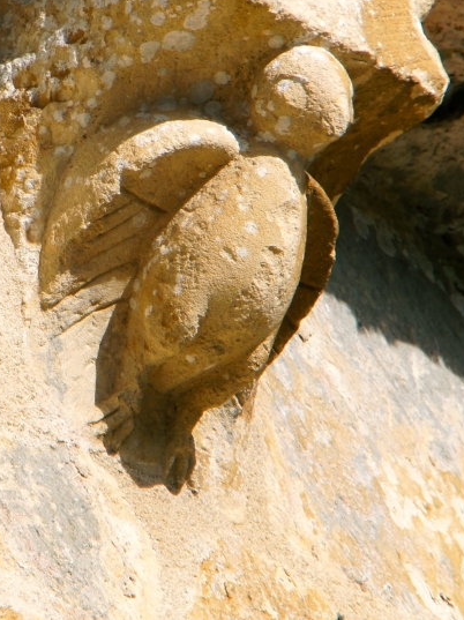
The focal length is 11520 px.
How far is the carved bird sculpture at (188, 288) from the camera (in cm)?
682.9
